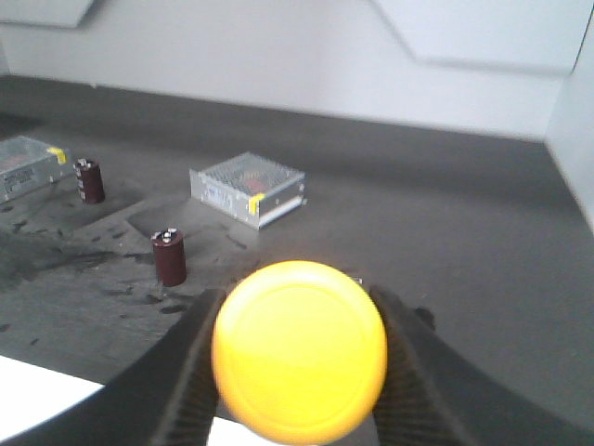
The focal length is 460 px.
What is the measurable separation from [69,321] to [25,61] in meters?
0.943

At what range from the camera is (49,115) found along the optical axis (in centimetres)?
89.7

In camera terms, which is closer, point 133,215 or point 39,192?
point 133,215

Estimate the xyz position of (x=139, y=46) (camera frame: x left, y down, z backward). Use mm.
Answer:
(344, -354, -1016)

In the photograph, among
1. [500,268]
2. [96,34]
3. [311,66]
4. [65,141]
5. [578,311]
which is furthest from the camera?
[96,34]

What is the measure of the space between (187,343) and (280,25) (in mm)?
907

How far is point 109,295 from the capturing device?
456 mm

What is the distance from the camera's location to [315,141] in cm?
83.3

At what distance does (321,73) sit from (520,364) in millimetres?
690

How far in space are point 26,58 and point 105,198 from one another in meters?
0.716

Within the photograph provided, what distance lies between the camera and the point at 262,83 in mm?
983

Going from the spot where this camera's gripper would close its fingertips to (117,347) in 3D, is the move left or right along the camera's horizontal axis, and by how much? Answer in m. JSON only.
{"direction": "left", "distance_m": 0.154}

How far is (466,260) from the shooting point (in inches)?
20.90

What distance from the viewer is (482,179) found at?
72.4 cm

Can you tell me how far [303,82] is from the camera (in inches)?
37.68

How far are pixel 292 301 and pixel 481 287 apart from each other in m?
0.443

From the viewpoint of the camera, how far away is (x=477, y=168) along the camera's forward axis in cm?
75.8

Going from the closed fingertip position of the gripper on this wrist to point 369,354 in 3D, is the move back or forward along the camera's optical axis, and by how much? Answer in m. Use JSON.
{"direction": "back", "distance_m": 0.026}

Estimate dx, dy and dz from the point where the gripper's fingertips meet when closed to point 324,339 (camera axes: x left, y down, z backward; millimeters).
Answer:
(-6, -3, 25)

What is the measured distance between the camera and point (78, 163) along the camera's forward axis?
0.594 m

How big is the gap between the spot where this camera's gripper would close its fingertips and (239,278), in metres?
0.372

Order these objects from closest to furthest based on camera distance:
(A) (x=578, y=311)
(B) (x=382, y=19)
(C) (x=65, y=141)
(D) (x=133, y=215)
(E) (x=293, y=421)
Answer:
(E) (x=293, y=421) < (A) (x=578, y=311) < (D) (x=133, y=215) < (C) (x=65, y=141) < (B) (x=382, y=19)

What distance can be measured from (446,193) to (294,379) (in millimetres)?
624

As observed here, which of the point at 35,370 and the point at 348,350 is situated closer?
the point at 348,350

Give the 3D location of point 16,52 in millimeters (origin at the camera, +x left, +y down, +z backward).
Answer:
(672, -374, -1112)

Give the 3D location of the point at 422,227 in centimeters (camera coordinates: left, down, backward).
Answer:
(-16.1, 2.4, -59.2)

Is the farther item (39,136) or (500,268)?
(39,136)
